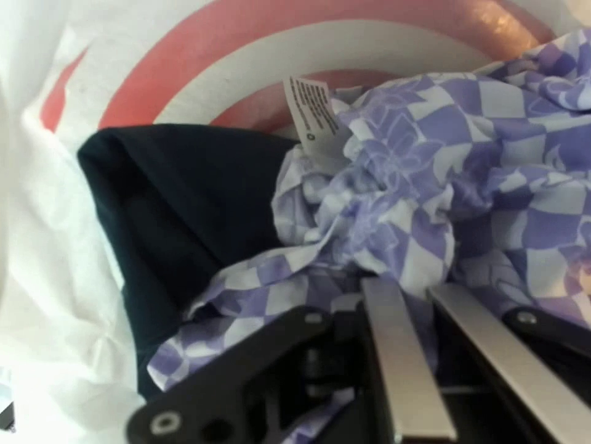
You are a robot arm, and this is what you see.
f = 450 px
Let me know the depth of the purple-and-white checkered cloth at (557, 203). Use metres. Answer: 0.130 m
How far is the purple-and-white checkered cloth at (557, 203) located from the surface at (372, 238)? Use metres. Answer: 0.055 m
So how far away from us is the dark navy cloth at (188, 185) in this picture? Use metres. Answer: 0.177 m
